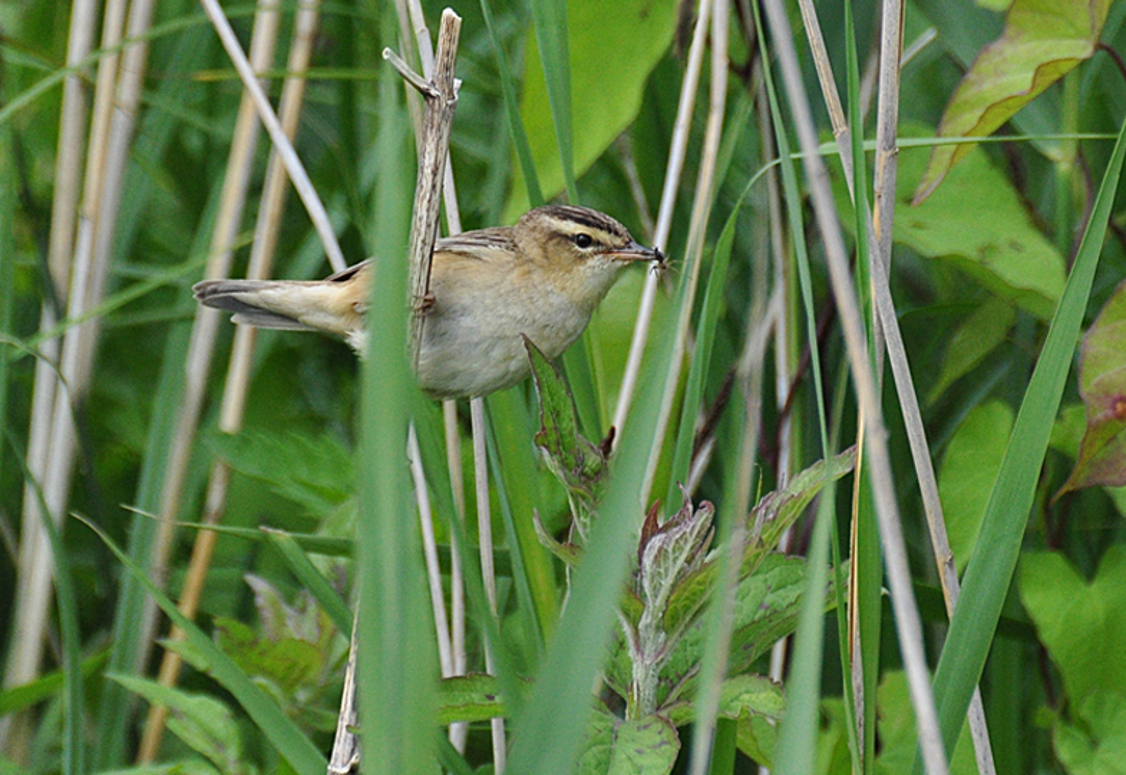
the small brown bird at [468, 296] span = 139 mm
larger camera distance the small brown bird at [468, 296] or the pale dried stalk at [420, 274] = the small brown bird
